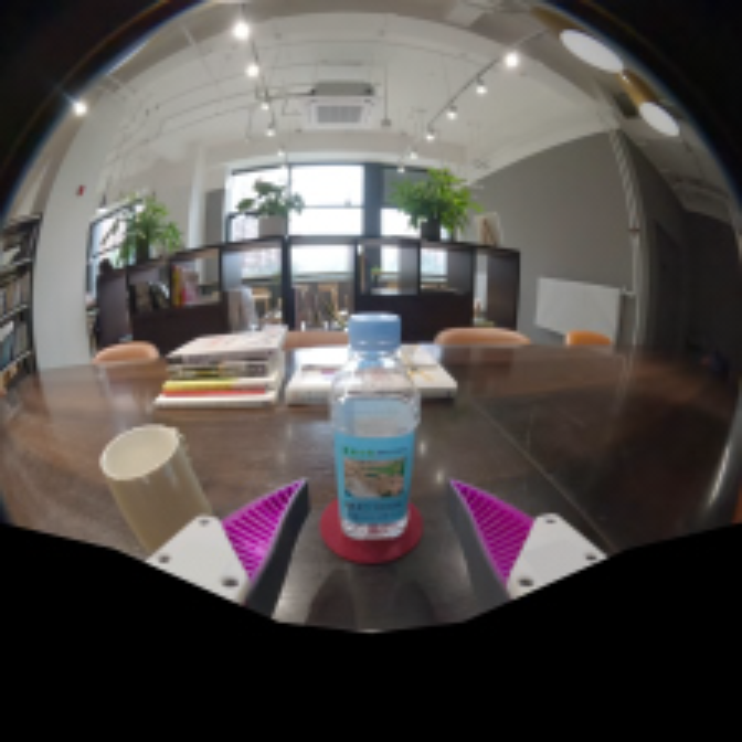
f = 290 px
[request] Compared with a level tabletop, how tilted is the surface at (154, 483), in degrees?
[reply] 83
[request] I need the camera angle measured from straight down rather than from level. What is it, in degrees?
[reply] 71
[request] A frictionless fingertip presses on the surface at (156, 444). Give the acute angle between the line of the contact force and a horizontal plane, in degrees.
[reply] 71
